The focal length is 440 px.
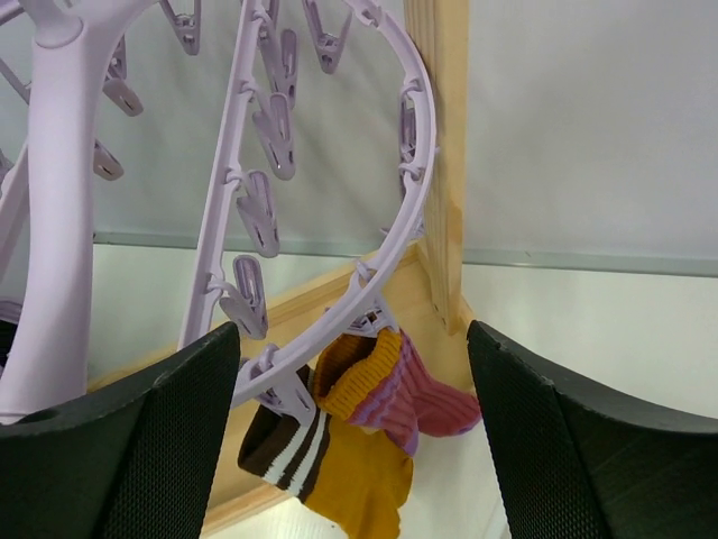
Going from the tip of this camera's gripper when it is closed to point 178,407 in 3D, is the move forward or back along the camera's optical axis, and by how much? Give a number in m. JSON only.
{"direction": "back", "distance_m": 0.050}

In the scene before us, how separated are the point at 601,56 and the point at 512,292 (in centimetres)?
30.8

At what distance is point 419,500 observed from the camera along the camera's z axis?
49.0cm

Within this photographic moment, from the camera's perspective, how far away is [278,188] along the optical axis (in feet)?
2.04

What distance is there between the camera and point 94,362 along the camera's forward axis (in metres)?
0.66

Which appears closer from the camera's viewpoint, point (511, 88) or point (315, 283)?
point (511, 88)

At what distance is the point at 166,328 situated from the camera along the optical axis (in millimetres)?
669

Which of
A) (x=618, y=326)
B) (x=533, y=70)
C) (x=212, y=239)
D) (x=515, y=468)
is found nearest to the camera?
(x=515, y=468)

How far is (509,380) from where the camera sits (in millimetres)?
110

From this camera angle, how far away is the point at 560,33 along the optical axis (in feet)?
1.21

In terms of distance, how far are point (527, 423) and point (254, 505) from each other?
46.5 cm

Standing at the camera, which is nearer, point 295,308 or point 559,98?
point 559,98

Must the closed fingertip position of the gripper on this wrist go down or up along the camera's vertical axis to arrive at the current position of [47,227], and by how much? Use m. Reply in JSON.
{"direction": "up", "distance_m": 0.039}

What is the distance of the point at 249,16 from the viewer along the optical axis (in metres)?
0.27

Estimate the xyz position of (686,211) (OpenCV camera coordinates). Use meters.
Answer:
(0.390, -0.070, 0.514)

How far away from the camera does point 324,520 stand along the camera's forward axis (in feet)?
1.63

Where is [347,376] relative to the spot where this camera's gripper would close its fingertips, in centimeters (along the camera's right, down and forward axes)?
(-0.4, 4.2, 11.2)

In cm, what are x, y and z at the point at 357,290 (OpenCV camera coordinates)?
(0.0, 0.9, 20.8)

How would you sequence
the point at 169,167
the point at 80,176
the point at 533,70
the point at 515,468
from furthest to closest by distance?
1. the point at 169,167
2. the point at 533,70
3. the point at 80,176
4. the point at 515,468

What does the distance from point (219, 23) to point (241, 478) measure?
507 mm

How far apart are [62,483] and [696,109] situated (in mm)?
527

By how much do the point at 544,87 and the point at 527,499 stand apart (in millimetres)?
413

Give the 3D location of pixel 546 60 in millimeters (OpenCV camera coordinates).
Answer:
(171, -190, 392)

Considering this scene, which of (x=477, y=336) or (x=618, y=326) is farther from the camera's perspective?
(x=618, y=326)

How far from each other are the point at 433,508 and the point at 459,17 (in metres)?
0.47

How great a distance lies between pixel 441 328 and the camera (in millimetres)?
586

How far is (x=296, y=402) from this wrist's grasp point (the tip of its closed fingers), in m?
0.10
